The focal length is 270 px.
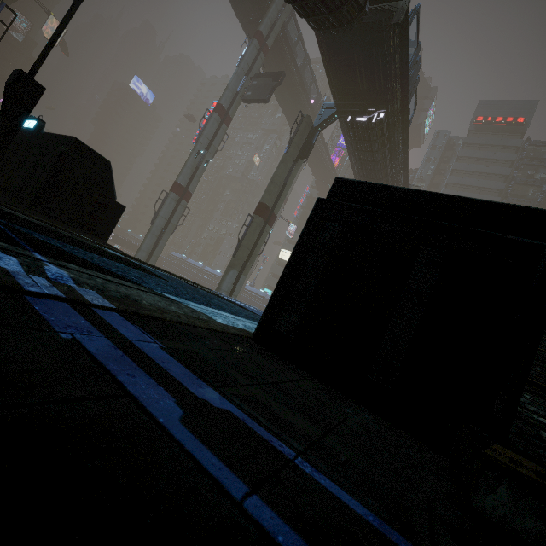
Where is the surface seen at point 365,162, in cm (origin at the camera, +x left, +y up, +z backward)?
(-843, 1006, -2486)

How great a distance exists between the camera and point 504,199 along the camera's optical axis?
165ft

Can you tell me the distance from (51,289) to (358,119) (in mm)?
24255

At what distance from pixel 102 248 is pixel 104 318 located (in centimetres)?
466

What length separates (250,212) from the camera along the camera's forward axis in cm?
7744

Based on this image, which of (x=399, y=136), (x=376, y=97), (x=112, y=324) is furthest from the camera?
(x=399, y=136)

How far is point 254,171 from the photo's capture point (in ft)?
254

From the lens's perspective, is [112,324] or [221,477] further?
[112,324]

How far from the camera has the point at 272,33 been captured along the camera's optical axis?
29.2 meters

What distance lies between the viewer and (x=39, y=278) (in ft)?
4.62

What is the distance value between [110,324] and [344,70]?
76.3 feet

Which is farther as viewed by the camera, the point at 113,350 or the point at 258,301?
the point at 258,301

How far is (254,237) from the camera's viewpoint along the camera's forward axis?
68.2 ft

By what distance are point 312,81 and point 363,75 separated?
1011 inches

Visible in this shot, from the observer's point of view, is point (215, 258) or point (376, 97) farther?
point (215, 258)

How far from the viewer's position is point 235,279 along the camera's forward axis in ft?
68.3

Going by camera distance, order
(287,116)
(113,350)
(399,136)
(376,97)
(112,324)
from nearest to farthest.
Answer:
1. (113,350)
2. (112,324)
3. (376,97)
4. (399,136)
5. (287,116)

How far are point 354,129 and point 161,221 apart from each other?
18636mm

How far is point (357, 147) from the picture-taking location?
77.7 feet

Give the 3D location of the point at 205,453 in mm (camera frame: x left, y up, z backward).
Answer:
(172, -459, -694)

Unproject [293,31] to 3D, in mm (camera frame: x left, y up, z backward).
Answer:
(-2720, 31478, -35531)

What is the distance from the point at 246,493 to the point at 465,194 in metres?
62.9

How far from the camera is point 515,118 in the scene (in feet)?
165
